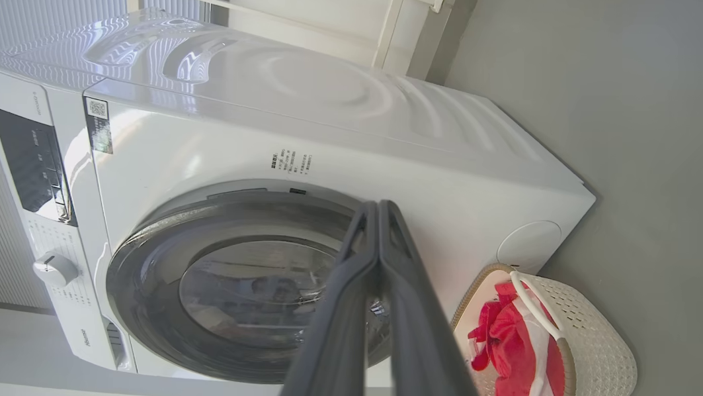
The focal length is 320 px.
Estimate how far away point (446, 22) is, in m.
0.920
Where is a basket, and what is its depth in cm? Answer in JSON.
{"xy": [598, 361], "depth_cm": 33.7}
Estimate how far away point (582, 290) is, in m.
0.457
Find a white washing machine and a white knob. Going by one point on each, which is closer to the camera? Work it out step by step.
White washing machine: pixel (199, 142), depth ≈ 34.7 cm
White knob: pixel (55, 269), depth ≈ 41.6 cm
Depths: 34.7 < 41.6
Answer: white washing machine
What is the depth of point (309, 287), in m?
0.502
